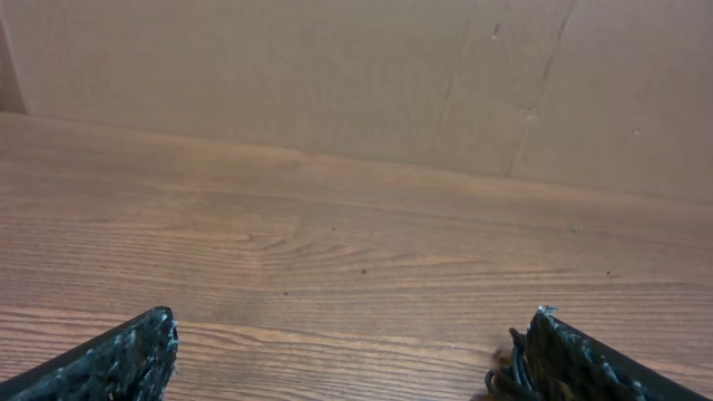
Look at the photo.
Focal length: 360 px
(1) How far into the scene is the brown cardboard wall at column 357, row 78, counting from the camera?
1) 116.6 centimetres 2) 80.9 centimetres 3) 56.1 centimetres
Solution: 3)
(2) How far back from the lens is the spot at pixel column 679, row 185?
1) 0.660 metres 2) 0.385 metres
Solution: 1)
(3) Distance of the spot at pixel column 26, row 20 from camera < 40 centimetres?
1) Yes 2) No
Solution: 2)
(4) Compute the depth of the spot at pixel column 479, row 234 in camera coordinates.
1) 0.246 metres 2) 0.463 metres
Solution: 2)
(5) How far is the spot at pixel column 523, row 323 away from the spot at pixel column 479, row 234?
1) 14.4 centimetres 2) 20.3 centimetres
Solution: 1)
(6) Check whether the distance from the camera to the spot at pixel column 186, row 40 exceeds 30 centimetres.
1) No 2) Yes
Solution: 2)
